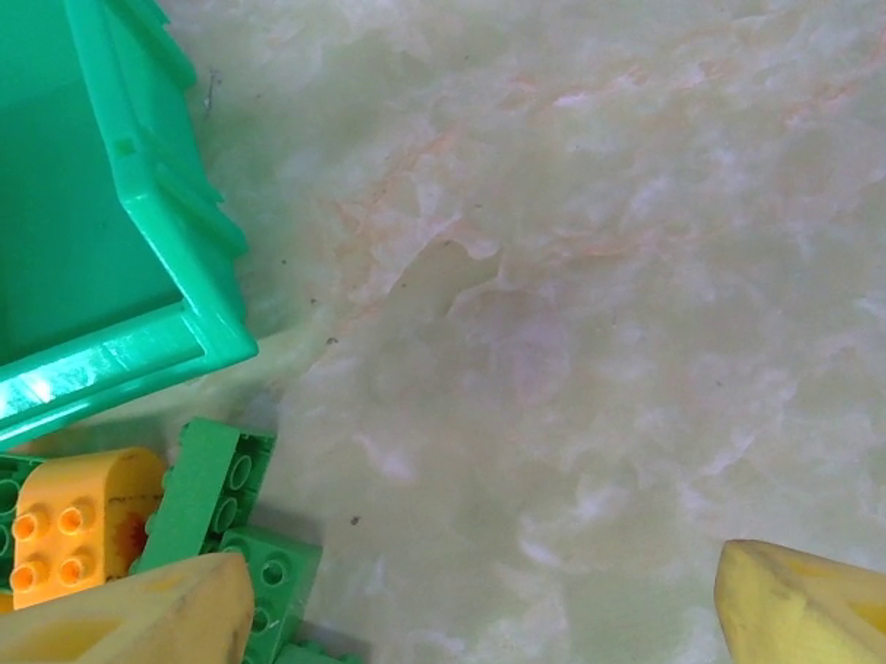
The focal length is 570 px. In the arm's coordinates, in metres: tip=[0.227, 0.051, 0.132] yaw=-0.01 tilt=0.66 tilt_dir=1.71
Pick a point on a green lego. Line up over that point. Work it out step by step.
Green lego: pixel (215, 476)
Spot straight below the gripper: (519, 520)
Error right in the picture ≈ -0.101 m
Error up in the picture ≈ 0.019 m
Picture right, in the arm's axes = (cos(yaw), sin(yaw)) = (cos(-0.01), sin(-0.01)) = (1.000, -0.010)
Picture up, in the arm's axes = (-sin(yaw), cos(yaw)) = (0.010, 1.000)
Move = error right · picture right + error up · picture up = -0.101 · (1.000, -0.010) + 0.019 · (0.010, 1.000) = (-0.101, 0.020) m
Goal = tip + move = (0.227, 0.051) + (-0.101, 0.020) = (0.126, 0.071) m
Length of the move = √((-0.101)² + 0.020²) = 0.103 m
Lined up before moving (within 0.02 m)? 0.103 ≥ 0.02, so no
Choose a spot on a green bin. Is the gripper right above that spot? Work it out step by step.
Green bin: pixel (122, 303)
Spot straight below the gripper: (519, 520)
Error right in the picture ≈ -0.166 m
Error up in the picture ≈ 0.092 m
Picture right, in the arm's axes = (cos(yaw), sin(yaw)) = (cos(-0.01), sin(-0.01)) = (1.000, -0.010)
Picture up, in the arm's axes = (-sin(yaw), cos(yaw)) = (0.010, 1.000)
Move = error right · picture right + error up · picture up = -0.166 · (1.000, -0.010) + 0.092 · (0.010, 1.000) = (-0.165, 0.094) m
Goal = tip + move = (0.227, 0.051) + (-0.165, 0.094) = (0.062, 0.145) m
Length of the move = √((-0.165)² + 0.094²) = 0.190 m
Lined up (within 0.02 m)? 0.190 ≥ 0.02, so no
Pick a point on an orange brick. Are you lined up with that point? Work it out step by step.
Orange brick: pixel (82, 505)
Spot straight below the gripper: (519, 520)
Error right in the picture ≈ -0.143 m
Error up in the picture ≈ 0.010 m
Picture right, in the arm's axes = (cos(yaw), sin(yaw)) = (cos(-0.01), sin(-0.01)) = (1.000, -0.010)
Picture up, in the arm's axes = (-sin(yaw), cos(yaw)) = (0.010, 1.000)
Move = error right · picture right + error up · picture up = -0.143 · (1.000, -0.010) + 0.010 · (0.010, 1.000) = (-0.143, 0.011) m
Goal = tip + move = (0.227, 0.051) + (-0.143, 0.011) = (0.084, 0.062) m
Length of the move = √((-0.143)² + 0.011²) = 0.143 m
Lined up (within 0.02 m)? 0.143 ≥ 0.02, so no
